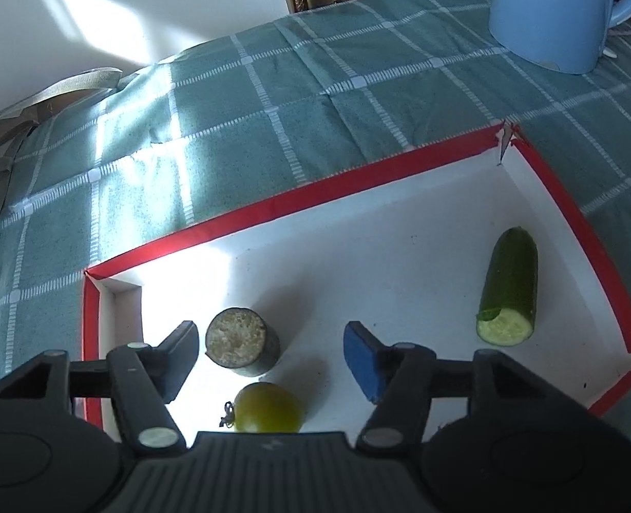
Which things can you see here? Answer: Gripper, tray, cut cucumber, eggplant piece, green tomato, checked tablecloth, blue container
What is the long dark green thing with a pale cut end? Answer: A piece of cucumber
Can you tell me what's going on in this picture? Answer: A black gripper is held over a red-rimmed white tray holding a few pieces of produce, on a table covered with a checked cloth.
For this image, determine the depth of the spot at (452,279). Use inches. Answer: 8.9 in
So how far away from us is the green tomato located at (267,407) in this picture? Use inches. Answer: 6.5 in
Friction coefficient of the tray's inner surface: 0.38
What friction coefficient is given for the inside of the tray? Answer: 0.38
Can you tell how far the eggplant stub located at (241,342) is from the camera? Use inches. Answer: 7.4 in
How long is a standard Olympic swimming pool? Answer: A standard Olympic swimming pool is 50 metres long.
